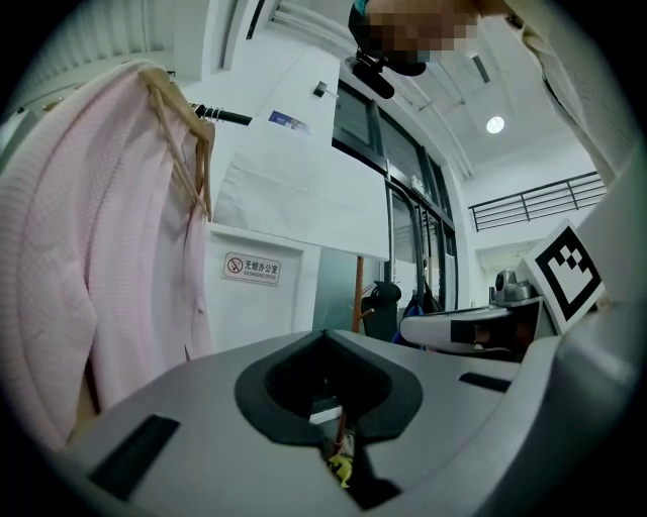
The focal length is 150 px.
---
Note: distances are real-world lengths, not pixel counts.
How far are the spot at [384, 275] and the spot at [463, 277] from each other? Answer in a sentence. The vector from the spot at [384, 275] to the spot at [463, 277] has a length of 206 cm.
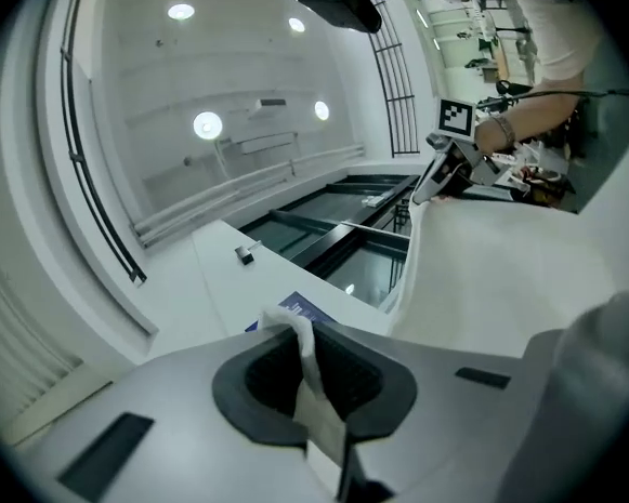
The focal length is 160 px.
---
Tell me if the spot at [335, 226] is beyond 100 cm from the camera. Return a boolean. True
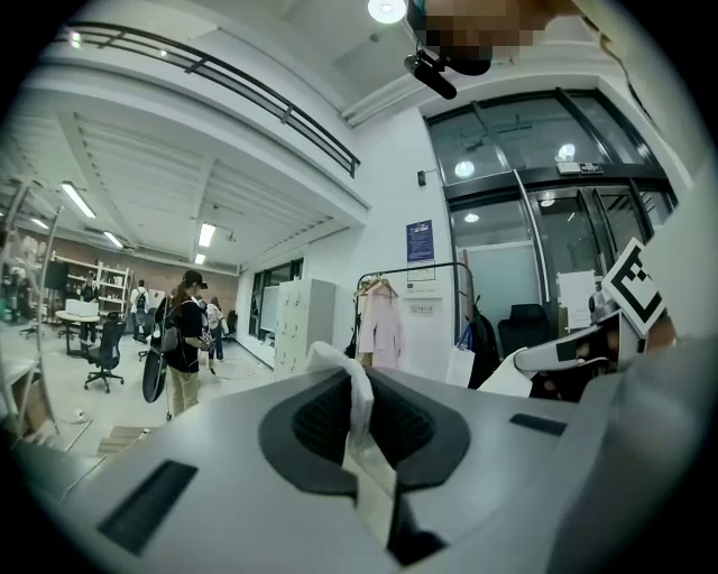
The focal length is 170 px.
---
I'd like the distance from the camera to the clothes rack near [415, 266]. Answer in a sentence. Relative to the camera, the clothes rack near [415, 266] sits at a depth of 180 cm.
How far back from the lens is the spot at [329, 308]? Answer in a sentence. From the lens, the spot at [329, 308] is about 240 cm away.
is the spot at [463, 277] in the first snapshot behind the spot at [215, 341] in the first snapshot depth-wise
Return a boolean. True
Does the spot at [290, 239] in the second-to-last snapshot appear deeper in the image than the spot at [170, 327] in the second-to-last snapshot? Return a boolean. True
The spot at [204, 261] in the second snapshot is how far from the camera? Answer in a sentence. The spot at [204, 261] in the second snapshot is at a depth of 135 cm.
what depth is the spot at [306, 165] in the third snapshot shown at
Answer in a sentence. Measured from the camera, the spot at [306, 165] in the third snapshot shown is 159 cm away.
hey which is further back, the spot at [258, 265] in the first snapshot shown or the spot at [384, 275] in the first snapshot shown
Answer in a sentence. Looking at the spot at [258, 265] in the first snapshot shown and the spot at [384, 275] in the first snapshot shown, the one further back is the spot at [384, 275] in the first snapshot shown.
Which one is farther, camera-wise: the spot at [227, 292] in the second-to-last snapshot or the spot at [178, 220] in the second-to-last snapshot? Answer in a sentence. For the spot at [227, 292] in the second-to-last snapshot versus the spot at [178, 220] in the second-to-last snapshot, the deeper object is the spot at [178, 220] in the second-to-last snapshot.
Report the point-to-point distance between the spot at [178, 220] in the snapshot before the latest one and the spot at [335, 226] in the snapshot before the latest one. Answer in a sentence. In the real scene, the spot at [178, 220] in the snapshot before the latest one and the spot at [335, 226] in the snapshot before the latest one are separated by 266 cm, point to point.
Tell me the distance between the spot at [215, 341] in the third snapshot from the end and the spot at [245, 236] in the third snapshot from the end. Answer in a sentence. The spot at [215, 341] in the third snapshot from the end and the spot at [245, 236] in the third snapshot from the end sit about 49 cm from each other.
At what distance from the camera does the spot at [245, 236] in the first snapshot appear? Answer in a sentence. The camera is separated from the spot at [245, 236] in the first snapshot by 63 cm.
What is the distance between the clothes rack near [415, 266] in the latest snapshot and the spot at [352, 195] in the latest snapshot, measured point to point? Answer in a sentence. The clothes rack near [415, 266] in the latest snapshot and the spot at [352, 195] in the latest snapshot are 126 cm apart.
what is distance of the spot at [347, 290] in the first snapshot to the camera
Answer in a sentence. From where the picture was taken, the spot at [347, 290] in the first snapshot is about 131 cm away.
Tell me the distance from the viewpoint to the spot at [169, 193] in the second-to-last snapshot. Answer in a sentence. The depth of the spot at [169, 193] in the second-to-last snapshot is 256 cm.
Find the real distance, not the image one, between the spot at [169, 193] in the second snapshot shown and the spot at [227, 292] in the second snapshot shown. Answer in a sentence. Going straight from the spot at [169, 193] in the second snapshot shown to the spot at [227, 292] in the second snapshot shown covers 329 cm.
